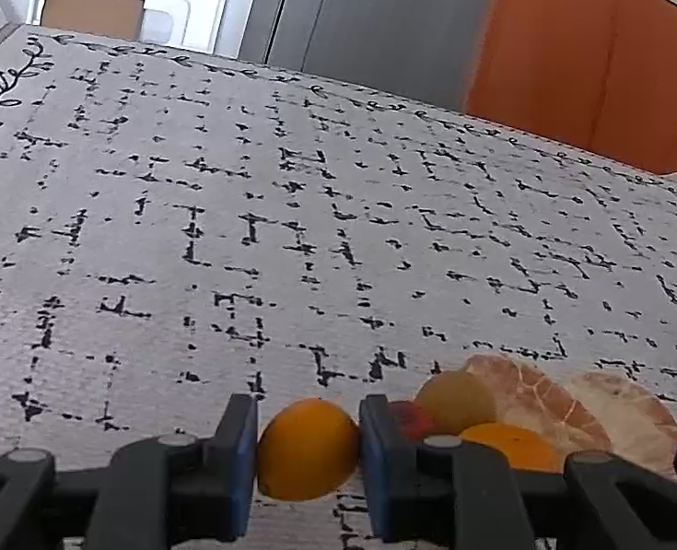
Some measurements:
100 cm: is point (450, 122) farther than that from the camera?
Nope.

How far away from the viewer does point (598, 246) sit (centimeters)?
38.4

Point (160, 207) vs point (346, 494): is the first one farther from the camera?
Yep.

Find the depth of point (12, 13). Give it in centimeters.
146.8

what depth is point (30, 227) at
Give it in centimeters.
23.9

